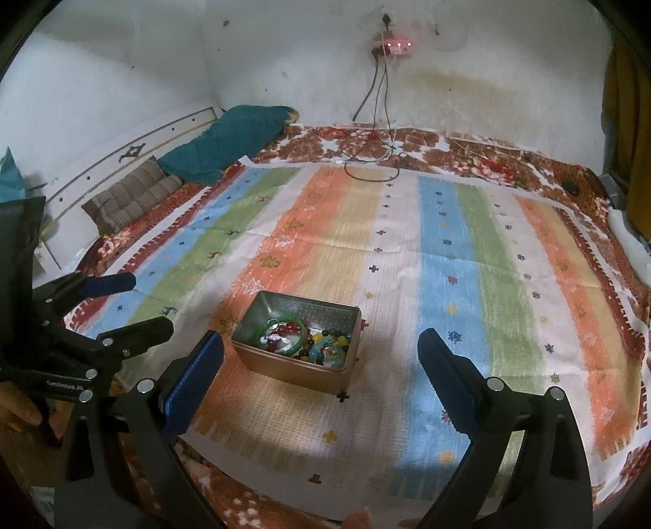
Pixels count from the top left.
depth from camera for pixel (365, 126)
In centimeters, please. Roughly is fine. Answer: 99 centimeters
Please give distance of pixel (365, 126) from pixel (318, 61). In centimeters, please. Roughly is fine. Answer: 39 centimeters
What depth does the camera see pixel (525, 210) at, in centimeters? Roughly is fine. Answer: 56 centimeters
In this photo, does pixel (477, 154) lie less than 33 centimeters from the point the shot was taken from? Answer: No
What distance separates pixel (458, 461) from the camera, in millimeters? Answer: 185 millimeters
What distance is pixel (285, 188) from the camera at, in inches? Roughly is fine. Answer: 28 inches
